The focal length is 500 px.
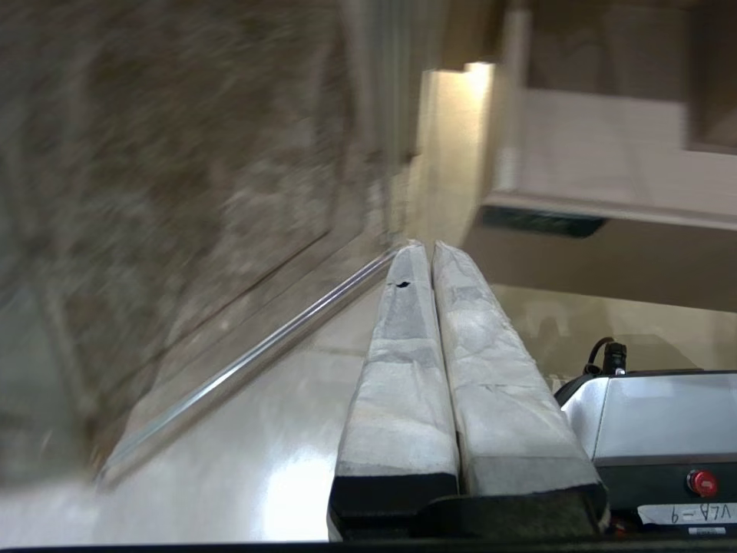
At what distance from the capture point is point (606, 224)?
1.279 feet

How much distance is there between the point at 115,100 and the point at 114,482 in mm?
619

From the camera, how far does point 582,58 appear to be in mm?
607

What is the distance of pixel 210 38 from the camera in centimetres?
90.0

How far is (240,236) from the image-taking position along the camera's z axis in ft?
2.61

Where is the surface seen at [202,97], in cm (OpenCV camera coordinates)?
(-28.6, -30.8, 86.9)

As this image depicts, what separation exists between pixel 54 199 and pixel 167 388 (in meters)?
0.37

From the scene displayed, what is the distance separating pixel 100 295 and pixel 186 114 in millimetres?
331

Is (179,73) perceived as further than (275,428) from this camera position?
Yes

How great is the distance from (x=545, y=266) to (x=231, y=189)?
1.746ft

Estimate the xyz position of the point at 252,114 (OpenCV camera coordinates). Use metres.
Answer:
(-0.198, -0.275, 0.858)

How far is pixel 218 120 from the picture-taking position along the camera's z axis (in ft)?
2.81

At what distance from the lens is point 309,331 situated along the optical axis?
29.85 inches

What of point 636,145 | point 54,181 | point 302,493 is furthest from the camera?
point 54,181

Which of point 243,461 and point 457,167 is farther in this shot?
point 457,167

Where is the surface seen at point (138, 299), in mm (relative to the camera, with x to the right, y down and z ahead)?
(-351, 35, 771)

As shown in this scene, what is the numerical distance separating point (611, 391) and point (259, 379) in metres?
0.48

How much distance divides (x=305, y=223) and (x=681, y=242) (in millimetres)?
540

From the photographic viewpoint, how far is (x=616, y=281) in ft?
1.67

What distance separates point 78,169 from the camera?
0.83 meters

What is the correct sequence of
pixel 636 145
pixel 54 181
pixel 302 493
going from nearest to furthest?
pixel 636 145 < pixel 302 493 < pixel 54 181

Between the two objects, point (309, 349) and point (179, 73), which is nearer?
point (309, 349)

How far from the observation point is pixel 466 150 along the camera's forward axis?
2.788ft
